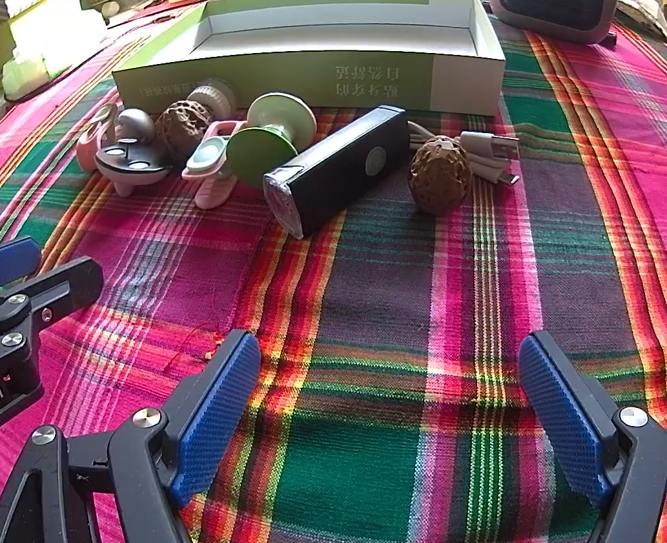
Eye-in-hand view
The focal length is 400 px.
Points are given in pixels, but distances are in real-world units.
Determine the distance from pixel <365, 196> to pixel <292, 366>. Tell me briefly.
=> Somewhere around 0.079 meters.
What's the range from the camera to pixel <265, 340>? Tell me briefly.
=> Roughly 0.128 meters.
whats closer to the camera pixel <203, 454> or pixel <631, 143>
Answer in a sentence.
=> Pixel <203, 454> is closer.
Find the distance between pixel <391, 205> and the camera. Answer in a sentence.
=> It's about 0.159 meters away.
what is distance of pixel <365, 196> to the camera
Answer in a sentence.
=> Its depth is about 0.163 meters.
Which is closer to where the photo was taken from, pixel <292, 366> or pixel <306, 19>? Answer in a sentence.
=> The closer one is pixel <292, 366>.
